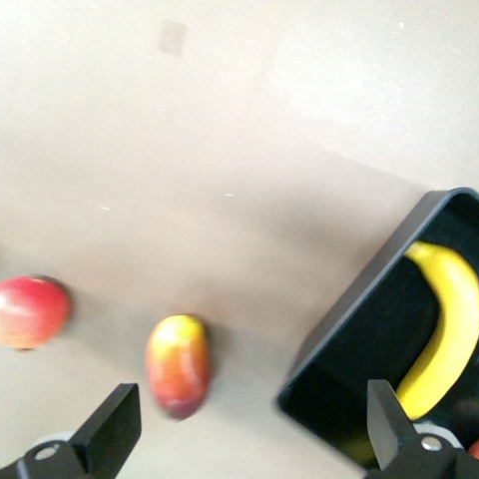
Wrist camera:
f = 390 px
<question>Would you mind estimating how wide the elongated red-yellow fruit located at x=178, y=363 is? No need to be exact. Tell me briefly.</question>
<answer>Somewhere near 0.07 metres.</answer>
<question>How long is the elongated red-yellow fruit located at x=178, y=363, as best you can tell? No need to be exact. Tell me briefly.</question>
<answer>close to 0.12 metres</answer>
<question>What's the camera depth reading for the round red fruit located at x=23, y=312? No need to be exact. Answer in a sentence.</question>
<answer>I'd say 0.41 metres.</answer>
